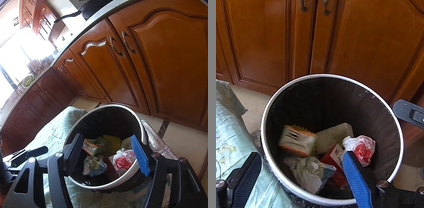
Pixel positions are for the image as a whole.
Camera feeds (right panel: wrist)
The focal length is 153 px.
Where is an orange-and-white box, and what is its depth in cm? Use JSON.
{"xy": [298, 141], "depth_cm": 22.2}
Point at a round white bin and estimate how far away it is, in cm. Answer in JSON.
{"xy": [268, 149], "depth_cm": 16.4}
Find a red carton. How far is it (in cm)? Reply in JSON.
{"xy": [332, 156], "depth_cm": 24.2}
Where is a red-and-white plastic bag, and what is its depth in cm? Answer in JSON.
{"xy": [361, 148], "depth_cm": 22.9}
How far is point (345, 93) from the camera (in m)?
0.269
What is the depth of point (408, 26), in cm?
32.6
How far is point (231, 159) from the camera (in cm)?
18.2
